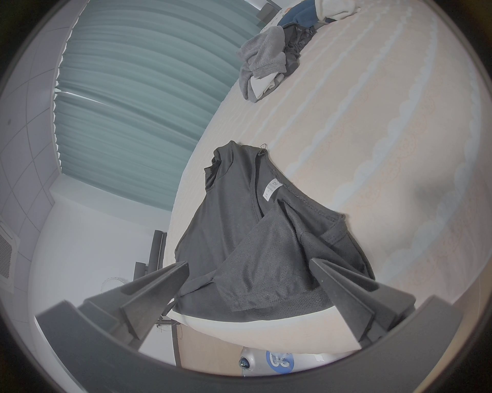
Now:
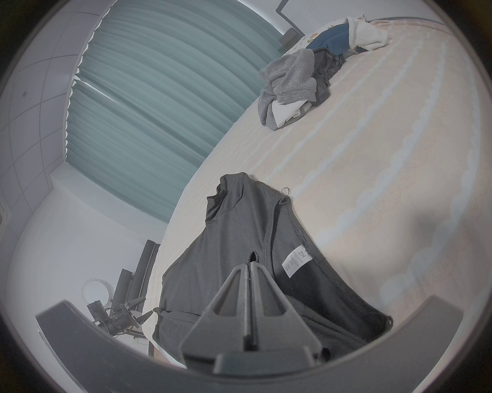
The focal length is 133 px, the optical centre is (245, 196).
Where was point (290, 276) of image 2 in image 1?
[268, 200]
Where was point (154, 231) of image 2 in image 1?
[160, 220]
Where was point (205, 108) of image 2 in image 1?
[191, 92]
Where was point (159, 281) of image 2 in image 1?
[172, 257]
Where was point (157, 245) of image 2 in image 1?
[165, 233]
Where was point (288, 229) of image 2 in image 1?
[266, 171]
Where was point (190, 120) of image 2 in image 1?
[177, 106]
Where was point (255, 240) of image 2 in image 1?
[245, 189]
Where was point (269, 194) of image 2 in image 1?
[251, 151]
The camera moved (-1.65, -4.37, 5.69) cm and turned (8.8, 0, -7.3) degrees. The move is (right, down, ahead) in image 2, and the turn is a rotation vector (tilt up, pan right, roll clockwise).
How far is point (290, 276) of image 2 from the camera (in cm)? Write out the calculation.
Same point in image 1: (268, 200)
Lens distortion: too large to triangulate
Depth by eye ~ 11.6 cm
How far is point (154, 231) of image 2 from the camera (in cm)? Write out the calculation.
Same point in image 1: (160, 220)
Lens distortion: too large to triangulate
Depth by eye ~ 214.1 cm
